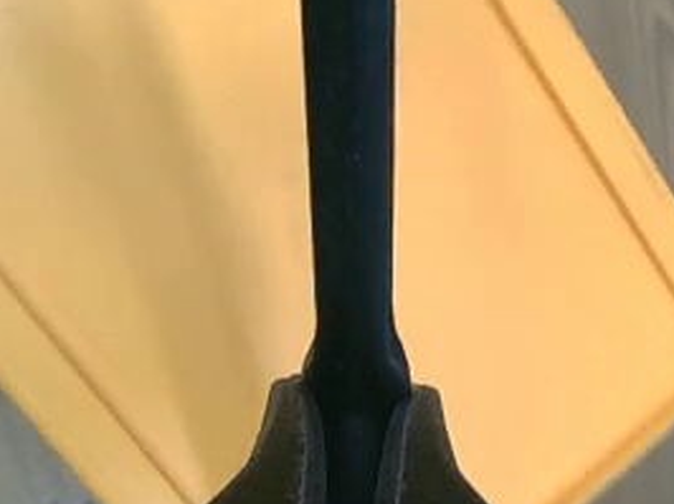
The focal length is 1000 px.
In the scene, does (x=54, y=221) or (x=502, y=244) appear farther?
(x=502, y=244)

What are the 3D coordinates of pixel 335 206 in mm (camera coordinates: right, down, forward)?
(0, -5, 120)

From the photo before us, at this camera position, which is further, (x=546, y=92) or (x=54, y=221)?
(x=546, y=92)

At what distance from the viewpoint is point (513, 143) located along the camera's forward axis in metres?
0.250

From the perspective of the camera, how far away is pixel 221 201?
23.3 cm

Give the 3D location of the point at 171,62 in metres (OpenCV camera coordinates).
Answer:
(-0.037, -0.043, 0.228)

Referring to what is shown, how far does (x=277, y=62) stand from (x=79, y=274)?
66mm

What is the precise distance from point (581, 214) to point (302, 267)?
0.244 feet

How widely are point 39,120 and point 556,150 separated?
0.408 ft

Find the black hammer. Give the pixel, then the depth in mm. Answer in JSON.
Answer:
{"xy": [348, 39], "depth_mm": 109}

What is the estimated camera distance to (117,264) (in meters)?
0.228

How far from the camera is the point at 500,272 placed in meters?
0.252

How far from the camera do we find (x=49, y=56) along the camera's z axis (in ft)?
0.726

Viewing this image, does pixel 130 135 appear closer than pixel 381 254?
No

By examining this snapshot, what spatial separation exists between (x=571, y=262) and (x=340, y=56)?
160 mm

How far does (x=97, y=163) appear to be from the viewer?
0.226m

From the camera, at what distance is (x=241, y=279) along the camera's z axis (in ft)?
0.774

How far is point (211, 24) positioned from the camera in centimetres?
23.0
